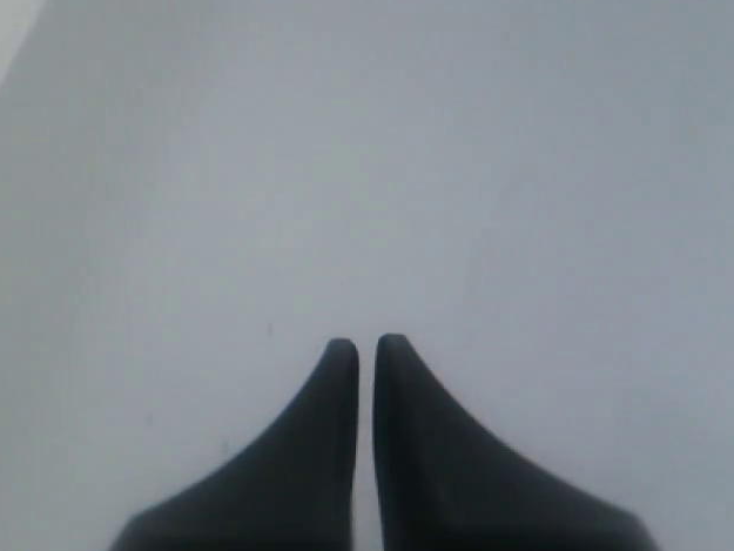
Q: Which is further into the scene, the surface at (405, 501) or the surface at (418, 378)?
A: surface at (418, 378)
Q: Which is further into the scene, the surface at (437, 537) or the surface at (343, 438)?
A: surface at (343, 438)
Q: Estimate the real-world distance between the surface at (437, 537) and the surface at (418, 378). Use cm.
A: 4.4
Q: Find the distance between the surface at (285, 469) and the camera. Use cm.
A: 6.9
Q: If I drew a straight line from the surface at (564, 492) to the surface at (395, 466), how long would it be? Use cm.
A: 2.2
